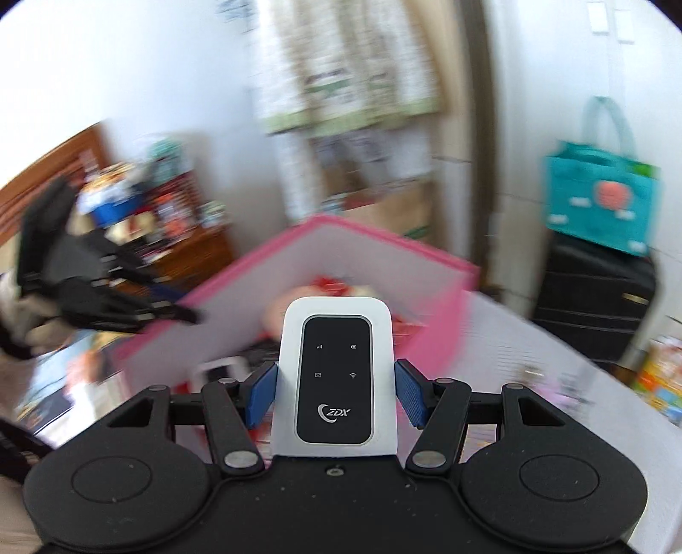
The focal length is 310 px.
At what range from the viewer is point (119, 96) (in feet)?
2.847

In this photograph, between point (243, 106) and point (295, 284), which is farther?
point (243, 106)

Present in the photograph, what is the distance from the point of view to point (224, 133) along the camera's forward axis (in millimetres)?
1223

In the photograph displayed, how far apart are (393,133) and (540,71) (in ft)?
1.928

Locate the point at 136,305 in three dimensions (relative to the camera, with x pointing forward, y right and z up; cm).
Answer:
(23.7, -17.2, -0.7)

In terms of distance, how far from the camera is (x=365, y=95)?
0.776 meters

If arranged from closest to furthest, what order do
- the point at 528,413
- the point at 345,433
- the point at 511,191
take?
the point at 528,413 < the point at 345,433 < the point at 511,191

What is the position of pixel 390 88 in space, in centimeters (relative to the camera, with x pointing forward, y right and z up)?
(82.4, 17.2, 65.0)

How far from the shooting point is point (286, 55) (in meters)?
0.634

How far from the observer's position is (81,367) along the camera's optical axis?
2.198 ft

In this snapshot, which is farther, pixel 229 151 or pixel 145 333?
pixel 229 151

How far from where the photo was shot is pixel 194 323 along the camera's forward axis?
0.300 metres

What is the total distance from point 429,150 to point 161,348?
3.602 feet

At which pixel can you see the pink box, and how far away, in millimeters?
(239, 294), 341 millimeters

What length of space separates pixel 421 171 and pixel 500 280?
502 millimetres

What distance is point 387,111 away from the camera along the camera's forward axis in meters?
0.847

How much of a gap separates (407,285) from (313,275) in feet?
0.431

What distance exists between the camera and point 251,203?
1464 millimetres
